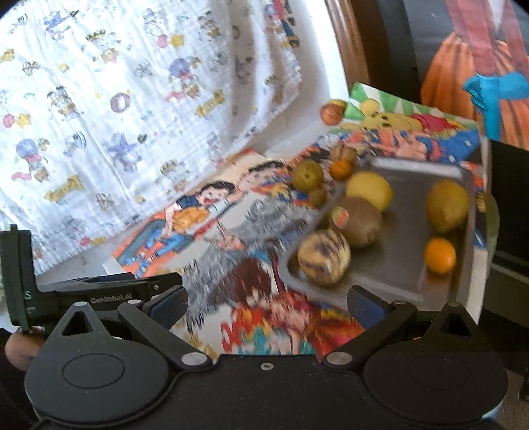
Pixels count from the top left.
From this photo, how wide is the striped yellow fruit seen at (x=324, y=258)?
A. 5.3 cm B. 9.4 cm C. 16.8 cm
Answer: A
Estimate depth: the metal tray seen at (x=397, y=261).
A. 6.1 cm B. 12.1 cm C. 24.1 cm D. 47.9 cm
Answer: C
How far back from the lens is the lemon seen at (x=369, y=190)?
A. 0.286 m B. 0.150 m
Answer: A
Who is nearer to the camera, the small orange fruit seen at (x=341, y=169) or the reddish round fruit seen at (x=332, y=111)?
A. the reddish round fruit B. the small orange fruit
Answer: B
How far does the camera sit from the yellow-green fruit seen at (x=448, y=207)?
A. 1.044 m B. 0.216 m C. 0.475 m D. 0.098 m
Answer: B
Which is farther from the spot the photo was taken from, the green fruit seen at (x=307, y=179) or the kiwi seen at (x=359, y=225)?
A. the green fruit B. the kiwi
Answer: A
